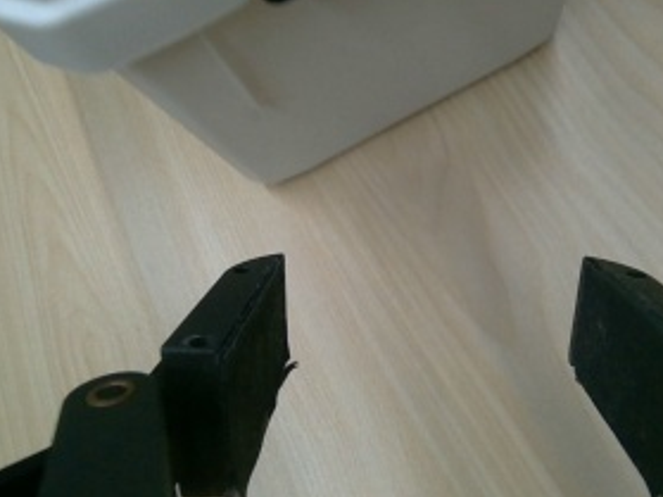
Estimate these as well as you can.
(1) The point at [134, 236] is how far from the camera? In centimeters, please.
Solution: 25.7 centimeters
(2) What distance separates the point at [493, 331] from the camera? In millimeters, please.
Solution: 205 millimeters
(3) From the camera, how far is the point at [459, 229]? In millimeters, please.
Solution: 218 millimeters
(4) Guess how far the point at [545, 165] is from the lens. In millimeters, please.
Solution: 216 millimeters
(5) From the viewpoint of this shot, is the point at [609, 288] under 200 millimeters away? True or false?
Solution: True
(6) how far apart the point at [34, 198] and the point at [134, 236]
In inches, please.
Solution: 2.5 inches
